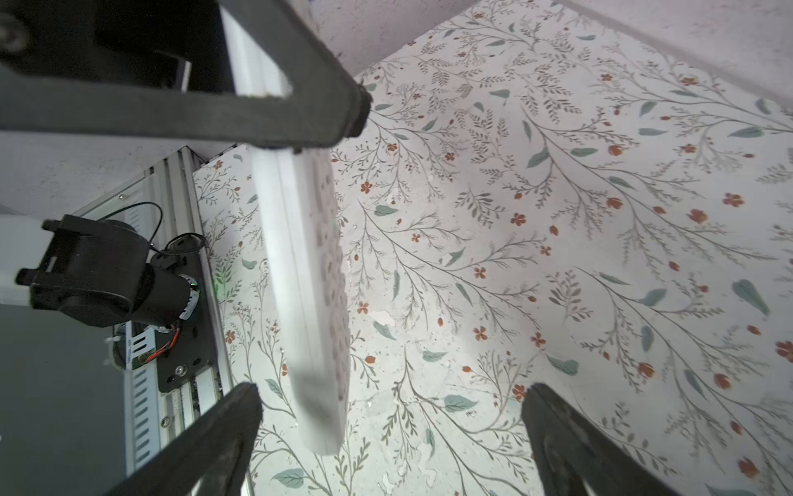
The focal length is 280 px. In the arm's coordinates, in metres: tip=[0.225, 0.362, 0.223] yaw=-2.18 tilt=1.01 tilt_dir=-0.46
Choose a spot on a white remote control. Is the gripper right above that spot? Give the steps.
White remote control: at (293, 178)
Spot straight below the gripper: (438, 406)
Error right in the image ~ -0.016 m
Error up in the image ~ 0.050 m
Image right, in the arm's axes = (cos(yaw), sin(yaw)) = (cos(-2.18), sin(-2.18)) = (-0.572, -0.820)
Image up, in the arm's axes = (-sin(yaw), cos(yaw)) = (0.820, -0.572)
Move = error right * image right + error up * image up = -0.016 * (-0.572, -0.820) + 0.050 * (0.820, -0.572) = (0.050, -0.015) m
New position = tip + move = (0.225, 0.362) + (0.050, -0.015) = (0.275, 0.347) m
Distance to move = sqrt(0.050**2 + (-0.015)**2) = 0.052 m
Lined up (within 0.02 m)? 0.052 >= 0.02, so no
